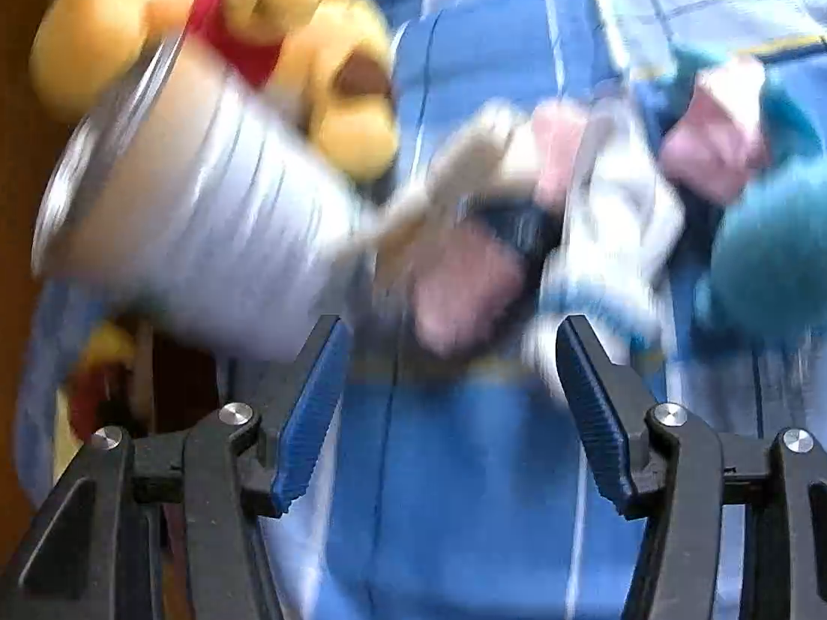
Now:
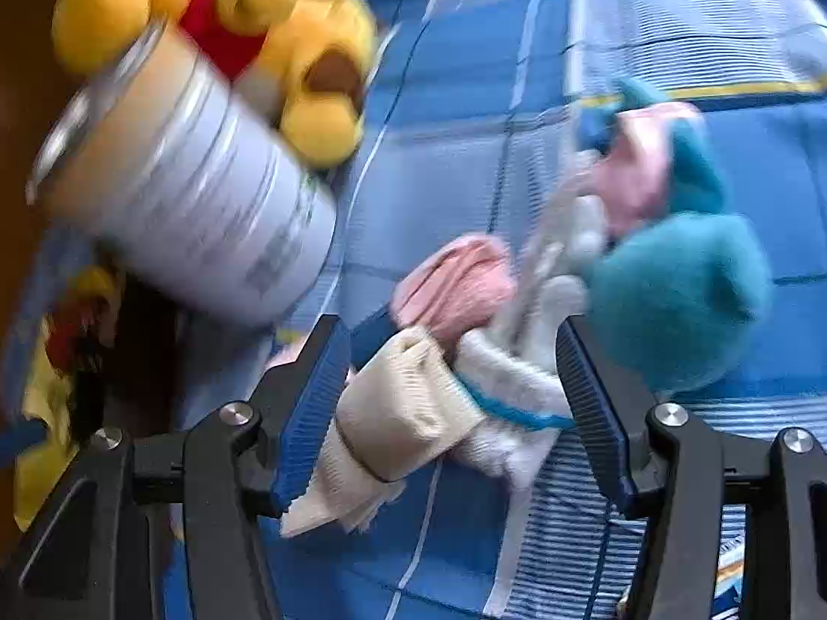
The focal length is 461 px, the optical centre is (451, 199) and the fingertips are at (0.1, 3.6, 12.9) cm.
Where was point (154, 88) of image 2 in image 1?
[183, 105]
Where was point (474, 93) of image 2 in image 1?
[510, 81]
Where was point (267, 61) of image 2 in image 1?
[286, 71]
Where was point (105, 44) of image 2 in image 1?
[98, 73]
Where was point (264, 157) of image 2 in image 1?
[311, 173]
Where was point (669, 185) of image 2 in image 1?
[768, 135]
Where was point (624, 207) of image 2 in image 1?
[726, 162]
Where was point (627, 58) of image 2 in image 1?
[663, 28]
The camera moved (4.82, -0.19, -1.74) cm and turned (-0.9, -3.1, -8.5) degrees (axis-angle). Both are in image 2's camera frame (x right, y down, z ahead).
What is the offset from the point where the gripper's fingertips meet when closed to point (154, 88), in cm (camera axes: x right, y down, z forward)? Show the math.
In image 1: (183, 105)
Lens distortion: too large to triangulate
Estimated depth: about 17.3 cm
Right of the camera: about -13.4 cm
Down from the camera: about -5.0 cm
Offset = (right, down, depth) - fingertips = (-13.4, -5.0, 17.3) - (0.1, 3.6, 12.9) = (-13.5, -8.6, 4.4) cm
Between the fingers? no
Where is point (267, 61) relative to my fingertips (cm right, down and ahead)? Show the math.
In image 1: (286, 71)
Lens distortion: too large to triangulate
Estimated depth: about 26.4 cm
Right of the camera: about -11.5 cm
Down from the camera: about -8.7 cm
Offset = (right, down, depth) - fingertips = (-11.5, -8.7, 26.4) - (0.1, 3.6, 12.9) = (-11.6, -12.3, 13.5) cm
Between the fingers? no
